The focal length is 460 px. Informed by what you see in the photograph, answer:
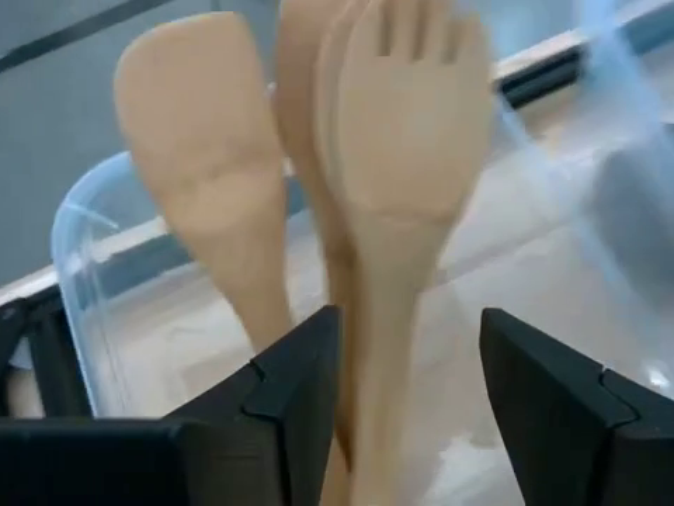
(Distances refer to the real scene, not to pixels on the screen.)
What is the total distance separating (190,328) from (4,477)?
0.306m

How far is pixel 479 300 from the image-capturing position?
304mm

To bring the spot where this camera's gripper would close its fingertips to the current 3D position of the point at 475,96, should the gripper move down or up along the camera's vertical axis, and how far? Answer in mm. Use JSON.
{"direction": "up", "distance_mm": 80}

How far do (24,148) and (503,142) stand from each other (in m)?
1.646

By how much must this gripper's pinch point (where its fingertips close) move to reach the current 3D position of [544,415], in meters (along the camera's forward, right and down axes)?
(-0.035, 0.016, 0.007)

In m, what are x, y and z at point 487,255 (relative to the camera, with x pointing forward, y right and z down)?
(0.312, 0.106, 0.002)

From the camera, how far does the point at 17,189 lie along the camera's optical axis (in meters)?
1.476

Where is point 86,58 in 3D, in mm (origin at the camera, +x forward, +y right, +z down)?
(1584, -837, -652)

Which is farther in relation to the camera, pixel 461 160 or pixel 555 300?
pixel 555 300

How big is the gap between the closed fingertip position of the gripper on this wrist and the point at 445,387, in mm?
203

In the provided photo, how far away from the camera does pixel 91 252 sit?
0.353 meters

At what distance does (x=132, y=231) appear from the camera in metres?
0.351

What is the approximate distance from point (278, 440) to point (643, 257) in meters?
0.321

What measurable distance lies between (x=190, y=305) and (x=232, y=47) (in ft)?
0.669

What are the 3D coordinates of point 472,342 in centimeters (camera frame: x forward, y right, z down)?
(29.7, 9.1, 6.0)

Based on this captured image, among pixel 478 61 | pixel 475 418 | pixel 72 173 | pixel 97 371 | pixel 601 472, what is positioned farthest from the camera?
pixel 72 173

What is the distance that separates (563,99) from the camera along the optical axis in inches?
13.28

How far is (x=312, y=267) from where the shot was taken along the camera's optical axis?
330mm

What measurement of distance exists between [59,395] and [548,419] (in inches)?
13.02

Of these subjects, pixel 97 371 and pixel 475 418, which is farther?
pixel 97 371

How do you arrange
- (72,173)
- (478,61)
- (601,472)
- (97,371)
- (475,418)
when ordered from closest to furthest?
(601,472)
(478,61)
(475,418)
(97,371)
(72,173)

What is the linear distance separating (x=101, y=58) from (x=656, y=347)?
177.9 cm

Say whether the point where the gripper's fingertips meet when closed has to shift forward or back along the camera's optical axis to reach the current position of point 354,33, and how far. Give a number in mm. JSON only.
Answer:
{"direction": "forward", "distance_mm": 48}

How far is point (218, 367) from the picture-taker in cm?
31.9

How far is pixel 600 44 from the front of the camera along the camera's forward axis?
1.111ft

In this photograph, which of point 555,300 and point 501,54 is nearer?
point 555,300

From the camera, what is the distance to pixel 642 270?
29.2 centimetres
